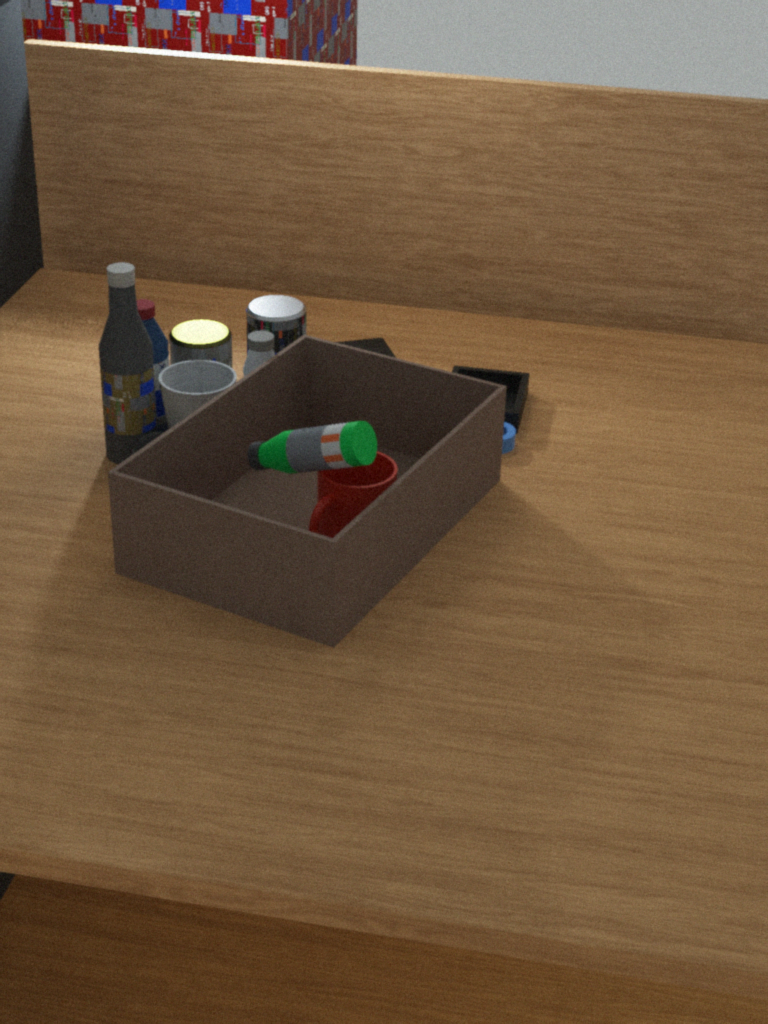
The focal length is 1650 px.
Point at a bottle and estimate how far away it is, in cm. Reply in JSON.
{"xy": [125, 368], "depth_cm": 183.2}
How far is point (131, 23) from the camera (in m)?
2.91
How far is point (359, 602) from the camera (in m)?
1.62
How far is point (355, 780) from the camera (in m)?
1.43
